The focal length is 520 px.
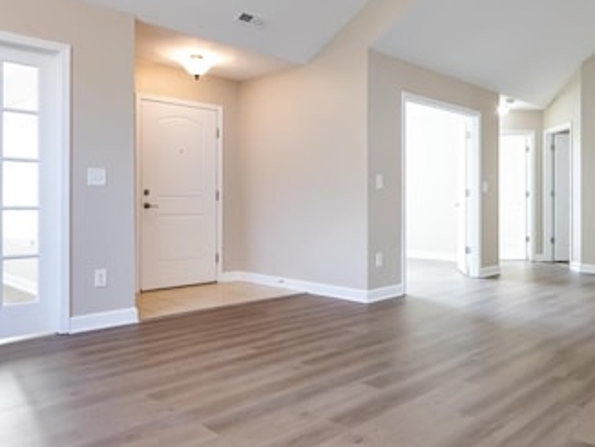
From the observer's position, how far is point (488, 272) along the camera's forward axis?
6.62m

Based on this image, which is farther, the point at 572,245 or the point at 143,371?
the point at 572,245

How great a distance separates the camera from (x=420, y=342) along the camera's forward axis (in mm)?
3732

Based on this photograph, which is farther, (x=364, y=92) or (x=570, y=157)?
(x=570, y=157)

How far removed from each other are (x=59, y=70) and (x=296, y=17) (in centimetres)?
211

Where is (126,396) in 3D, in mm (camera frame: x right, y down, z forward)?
(-865, 905, 2942)

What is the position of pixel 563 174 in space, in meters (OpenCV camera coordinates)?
(4.47, -0.83, 8.05)

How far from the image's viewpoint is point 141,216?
6.09 m

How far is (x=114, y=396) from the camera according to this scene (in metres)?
2.95

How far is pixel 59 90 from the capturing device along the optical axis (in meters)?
4.20

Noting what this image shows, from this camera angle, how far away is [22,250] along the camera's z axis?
4.20m

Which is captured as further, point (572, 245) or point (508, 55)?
point (572, 245)

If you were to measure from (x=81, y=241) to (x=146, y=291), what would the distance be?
195cm

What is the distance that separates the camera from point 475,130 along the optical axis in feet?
21.1

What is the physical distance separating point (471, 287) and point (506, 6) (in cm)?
316

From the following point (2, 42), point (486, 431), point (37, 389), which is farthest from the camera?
point (2, 42)

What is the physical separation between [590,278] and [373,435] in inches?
213

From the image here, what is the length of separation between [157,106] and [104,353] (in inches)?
127

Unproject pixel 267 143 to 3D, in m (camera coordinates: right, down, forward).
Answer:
(-0.32, -0.98, 6.36)

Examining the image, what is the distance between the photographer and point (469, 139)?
6.49 metres

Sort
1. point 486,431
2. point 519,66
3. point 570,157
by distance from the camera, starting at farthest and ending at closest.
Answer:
point 570,157, point 519,66, point 486,431

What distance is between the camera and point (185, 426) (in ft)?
8.31

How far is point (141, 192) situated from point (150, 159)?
383mm
